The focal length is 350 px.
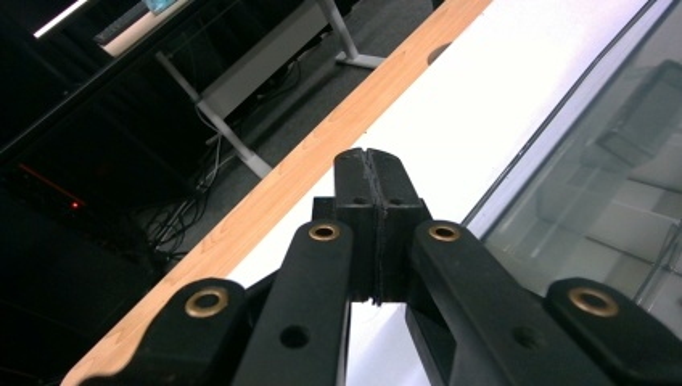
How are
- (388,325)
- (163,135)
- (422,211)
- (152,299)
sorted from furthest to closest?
1. (163,135)
2. (152,299)
3. (388,325)
4. (422,211)

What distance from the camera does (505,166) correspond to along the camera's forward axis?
25.2 cm

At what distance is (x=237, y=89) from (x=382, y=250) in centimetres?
163.8

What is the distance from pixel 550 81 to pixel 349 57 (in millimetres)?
1639

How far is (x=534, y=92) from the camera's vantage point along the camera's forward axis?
0.286m

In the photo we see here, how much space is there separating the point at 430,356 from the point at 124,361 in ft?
1.186

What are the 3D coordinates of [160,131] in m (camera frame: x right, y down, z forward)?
(-0.865, -0.297, 1.663)

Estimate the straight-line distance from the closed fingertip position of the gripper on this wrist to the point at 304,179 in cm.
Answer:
27.7

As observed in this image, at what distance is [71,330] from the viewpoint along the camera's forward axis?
42.00 inches

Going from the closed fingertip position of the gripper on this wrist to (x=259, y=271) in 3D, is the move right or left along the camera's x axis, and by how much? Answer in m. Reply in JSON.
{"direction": "left", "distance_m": 0.074}

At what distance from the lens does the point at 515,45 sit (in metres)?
0.334

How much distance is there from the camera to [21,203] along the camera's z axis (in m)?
0.994

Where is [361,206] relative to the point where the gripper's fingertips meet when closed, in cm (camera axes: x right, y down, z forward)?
(0.0, 0.8, -2.3)

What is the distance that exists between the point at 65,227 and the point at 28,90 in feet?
1.420

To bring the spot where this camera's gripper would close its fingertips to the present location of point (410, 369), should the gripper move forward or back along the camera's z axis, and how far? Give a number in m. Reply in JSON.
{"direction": "forward", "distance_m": 0.092}

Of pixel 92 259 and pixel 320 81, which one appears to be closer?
pixel 92 259

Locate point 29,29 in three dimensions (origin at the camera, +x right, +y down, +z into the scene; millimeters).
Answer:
(-962, -506, 1074)

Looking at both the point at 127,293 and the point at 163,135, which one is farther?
the point at 163,135

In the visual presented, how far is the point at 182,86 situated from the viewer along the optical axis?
1363 mm

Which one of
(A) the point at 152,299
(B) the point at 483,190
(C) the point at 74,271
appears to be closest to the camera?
(B) the point at 483,190

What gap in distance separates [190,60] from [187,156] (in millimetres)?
495

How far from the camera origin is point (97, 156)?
1.364 metres

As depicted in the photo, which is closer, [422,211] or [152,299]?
[422,211]

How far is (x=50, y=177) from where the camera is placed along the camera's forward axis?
1.458 m

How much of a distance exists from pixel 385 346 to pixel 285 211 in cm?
18.6

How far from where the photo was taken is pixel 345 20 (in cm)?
227.4

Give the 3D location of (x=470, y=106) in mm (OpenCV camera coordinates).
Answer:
(115, -77, 309)
